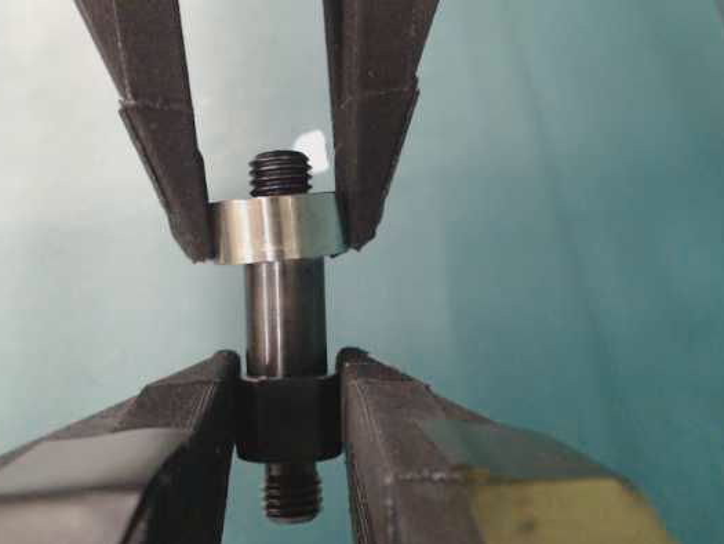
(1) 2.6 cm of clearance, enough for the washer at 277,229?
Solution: yes
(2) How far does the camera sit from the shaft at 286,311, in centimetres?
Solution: Around 15.8 cm.
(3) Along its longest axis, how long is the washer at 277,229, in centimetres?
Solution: Roughly 2.2 cm at its longest.
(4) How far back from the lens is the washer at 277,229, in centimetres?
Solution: I'd estimate 15.5 cm.
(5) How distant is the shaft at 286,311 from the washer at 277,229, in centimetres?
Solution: Roughly 1.4 cm in a straight line.
